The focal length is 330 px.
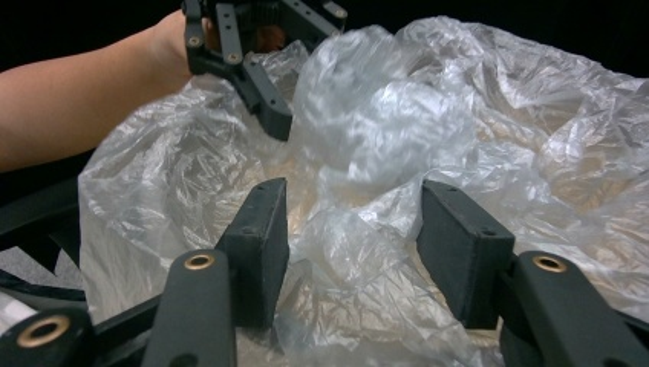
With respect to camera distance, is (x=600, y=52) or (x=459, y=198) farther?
(x=600, y=52)

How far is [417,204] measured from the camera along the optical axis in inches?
4.33

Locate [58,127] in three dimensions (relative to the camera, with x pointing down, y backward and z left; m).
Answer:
(-0.055, -0.325, 0.261)

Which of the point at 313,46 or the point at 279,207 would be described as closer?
the point at 279,207

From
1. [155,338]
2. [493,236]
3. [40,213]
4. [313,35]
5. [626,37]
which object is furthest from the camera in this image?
[626,37]

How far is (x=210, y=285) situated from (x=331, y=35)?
178mm

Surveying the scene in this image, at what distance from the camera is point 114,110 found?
31.8cm

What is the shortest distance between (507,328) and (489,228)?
2.1 cm

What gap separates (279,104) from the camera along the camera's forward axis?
0.165m

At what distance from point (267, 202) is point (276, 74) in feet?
0.490

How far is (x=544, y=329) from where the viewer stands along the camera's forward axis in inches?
2.13

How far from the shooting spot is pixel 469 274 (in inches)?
2.92

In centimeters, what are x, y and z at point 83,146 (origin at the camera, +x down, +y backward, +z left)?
(-3.9, -34.5, 25.1)

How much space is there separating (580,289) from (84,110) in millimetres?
387

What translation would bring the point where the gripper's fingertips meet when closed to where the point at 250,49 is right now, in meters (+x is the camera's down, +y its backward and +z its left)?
(-0.100, -0.119, 0.060)

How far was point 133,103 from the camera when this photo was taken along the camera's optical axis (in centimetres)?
31.3

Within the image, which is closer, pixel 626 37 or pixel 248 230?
pixel 248 230

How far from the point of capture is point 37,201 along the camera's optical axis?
17.14 inches

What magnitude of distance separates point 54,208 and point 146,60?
269 millimetres

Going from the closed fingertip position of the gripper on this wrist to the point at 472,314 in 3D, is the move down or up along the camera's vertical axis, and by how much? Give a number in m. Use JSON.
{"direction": "down", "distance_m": 0.023}

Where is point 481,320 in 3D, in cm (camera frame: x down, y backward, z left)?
(3.2, -7.6, -3.6)

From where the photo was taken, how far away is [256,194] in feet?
0.300

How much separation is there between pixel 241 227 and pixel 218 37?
166mm

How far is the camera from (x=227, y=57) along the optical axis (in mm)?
173

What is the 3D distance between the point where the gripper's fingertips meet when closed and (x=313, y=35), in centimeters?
14.0

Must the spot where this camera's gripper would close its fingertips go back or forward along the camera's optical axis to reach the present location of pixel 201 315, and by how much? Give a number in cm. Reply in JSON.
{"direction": "back", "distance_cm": 5.9}

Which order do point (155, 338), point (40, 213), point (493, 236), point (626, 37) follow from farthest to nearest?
point (626, 37)
point (40, 213)
point (493, 236)
point (155, 338)
